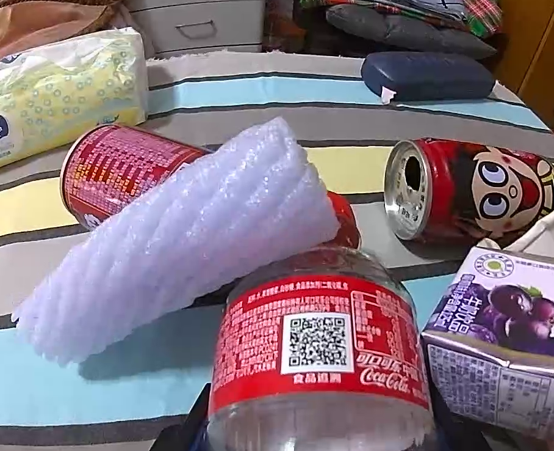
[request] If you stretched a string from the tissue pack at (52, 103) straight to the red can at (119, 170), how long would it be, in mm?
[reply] Approx. 116 millimeters
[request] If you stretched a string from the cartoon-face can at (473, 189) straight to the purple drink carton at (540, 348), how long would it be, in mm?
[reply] Approx. 81 millimeters
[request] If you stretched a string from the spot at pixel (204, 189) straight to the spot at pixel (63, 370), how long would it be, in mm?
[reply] Approx. 92 millimeters
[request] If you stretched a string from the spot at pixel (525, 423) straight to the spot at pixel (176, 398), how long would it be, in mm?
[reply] Approx. 114 millimeters
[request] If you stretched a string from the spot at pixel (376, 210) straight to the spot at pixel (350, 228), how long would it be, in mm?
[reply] Approx. 55 millimeters
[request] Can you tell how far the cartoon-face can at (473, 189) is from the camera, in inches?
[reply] Approx. 5.6 inches
